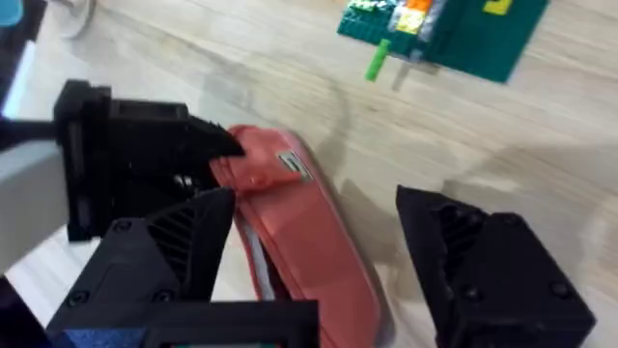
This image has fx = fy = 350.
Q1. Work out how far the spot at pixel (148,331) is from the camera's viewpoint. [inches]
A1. Roughly 3.7 in

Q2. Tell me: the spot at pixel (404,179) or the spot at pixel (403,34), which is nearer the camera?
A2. The spot at pixel (403,34)

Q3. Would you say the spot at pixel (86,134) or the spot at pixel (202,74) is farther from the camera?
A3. The spot at pixel (202,74)

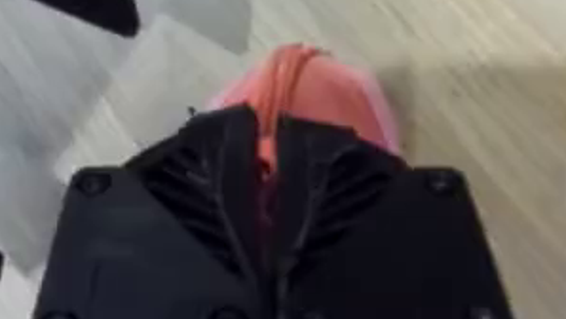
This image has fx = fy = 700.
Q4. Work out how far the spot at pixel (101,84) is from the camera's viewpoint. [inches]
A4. Roughly 12.6 in

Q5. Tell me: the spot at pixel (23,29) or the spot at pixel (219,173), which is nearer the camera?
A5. The spot at pixel (219,173)

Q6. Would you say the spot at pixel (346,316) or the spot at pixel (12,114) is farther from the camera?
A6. The spot at pixel (12,114)

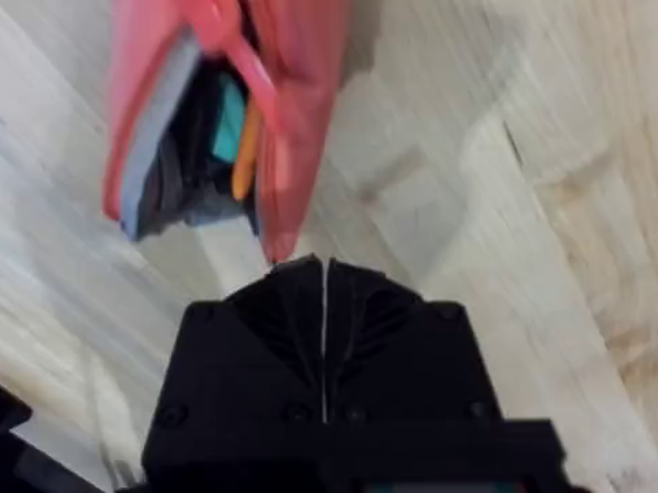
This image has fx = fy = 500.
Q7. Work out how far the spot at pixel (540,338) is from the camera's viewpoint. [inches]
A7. Roughly 14.3 in

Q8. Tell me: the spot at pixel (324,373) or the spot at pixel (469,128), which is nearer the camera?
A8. The spot at pixel (324,373)

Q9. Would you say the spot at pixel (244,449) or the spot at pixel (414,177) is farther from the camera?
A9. The spot at pixel (414,177)

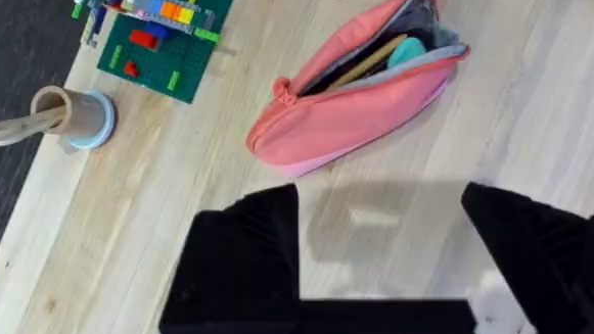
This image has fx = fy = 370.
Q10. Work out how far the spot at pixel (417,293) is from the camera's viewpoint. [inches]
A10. Roughly 15.0 in

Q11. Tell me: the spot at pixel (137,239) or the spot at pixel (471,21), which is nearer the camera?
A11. The spot at pixel (471,21)

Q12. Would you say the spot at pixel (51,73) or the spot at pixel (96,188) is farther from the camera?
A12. The spot at pixel (51,73)

